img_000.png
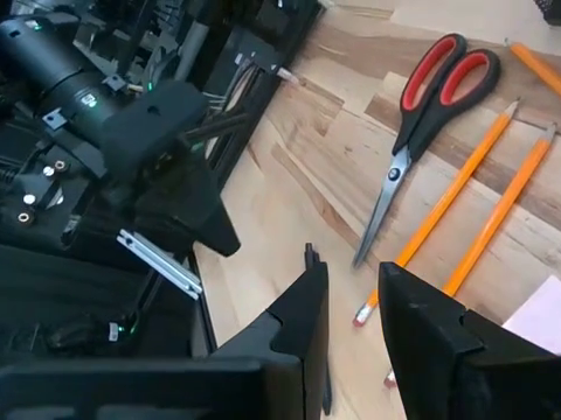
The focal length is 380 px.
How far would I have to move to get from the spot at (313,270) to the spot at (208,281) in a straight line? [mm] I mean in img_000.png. 460 millimetres
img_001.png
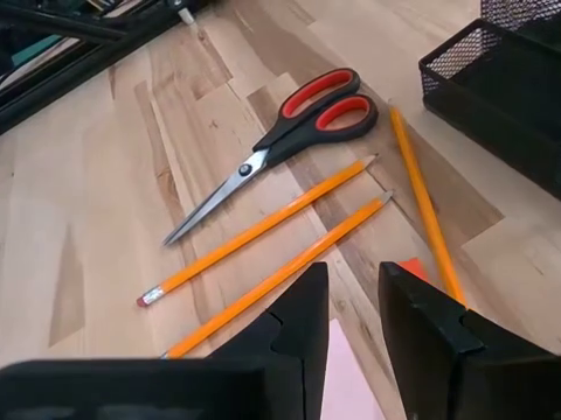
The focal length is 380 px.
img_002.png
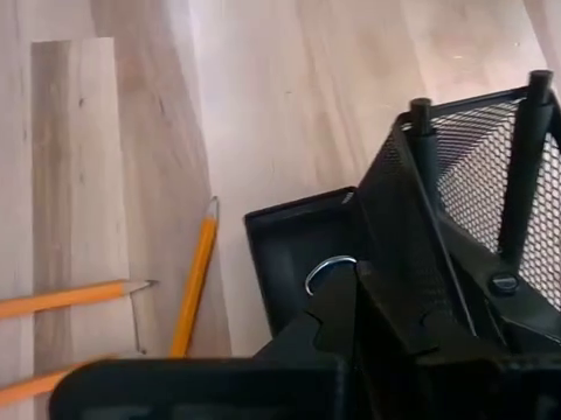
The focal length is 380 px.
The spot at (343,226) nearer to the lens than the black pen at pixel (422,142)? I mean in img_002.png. no
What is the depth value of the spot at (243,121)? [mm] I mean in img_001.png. 336 millimetres
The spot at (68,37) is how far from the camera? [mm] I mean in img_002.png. 230 millimetres
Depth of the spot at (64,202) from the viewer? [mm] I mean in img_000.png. 237 millimetres
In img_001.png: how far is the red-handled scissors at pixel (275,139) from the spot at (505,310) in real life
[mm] 193 millimetres
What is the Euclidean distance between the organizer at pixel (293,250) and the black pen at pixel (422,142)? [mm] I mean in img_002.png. 104 millimetres
